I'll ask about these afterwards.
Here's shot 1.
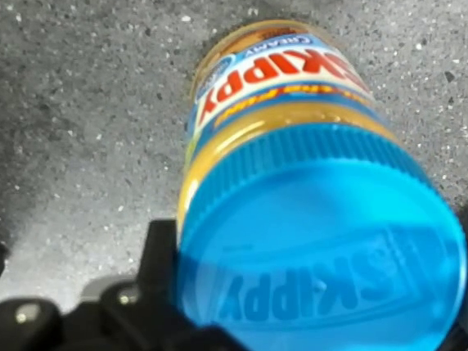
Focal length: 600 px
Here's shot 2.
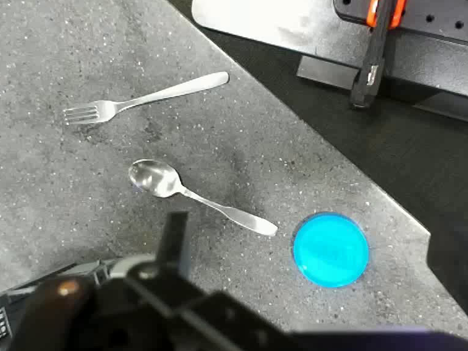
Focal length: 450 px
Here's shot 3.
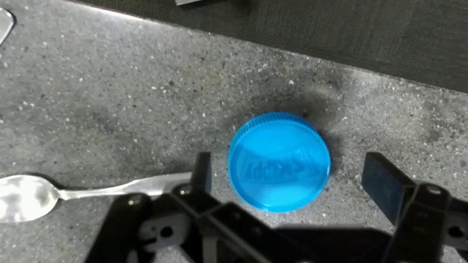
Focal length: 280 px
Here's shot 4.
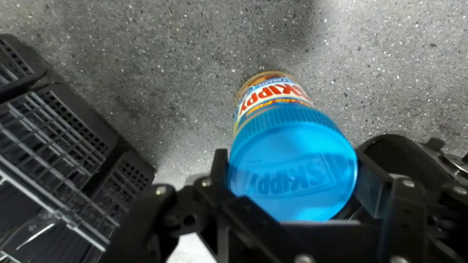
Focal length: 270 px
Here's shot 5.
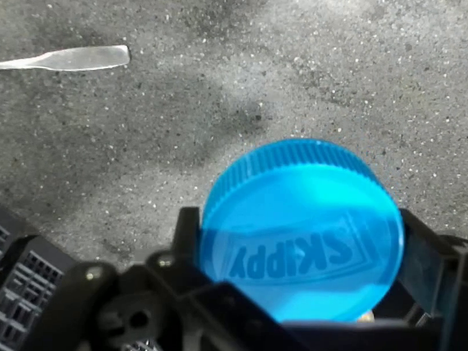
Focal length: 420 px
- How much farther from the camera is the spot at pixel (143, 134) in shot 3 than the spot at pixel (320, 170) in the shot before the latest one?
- 59 mm
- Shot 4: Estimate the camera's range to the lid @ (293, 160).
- ~148 mm
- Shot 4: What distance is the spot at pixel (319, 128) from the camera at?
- ~143 mm
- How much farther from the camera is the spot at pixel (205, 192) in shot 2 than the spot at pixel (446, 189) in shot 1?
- 179 mm
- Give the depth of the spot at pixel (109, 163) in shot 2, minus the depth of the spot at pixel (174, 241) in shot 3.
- 382 mm
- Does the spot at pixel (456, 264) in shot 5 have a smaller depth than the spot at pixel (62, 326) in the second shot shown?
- no
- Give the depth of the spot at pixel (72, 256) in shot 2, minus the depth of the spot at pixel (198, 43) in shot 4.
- 263 mm
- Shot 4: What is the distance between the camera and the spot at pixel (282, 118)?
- ~147 mm
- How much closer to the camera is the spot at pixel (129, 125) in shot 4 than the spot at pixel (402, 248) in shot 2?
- 144 mm
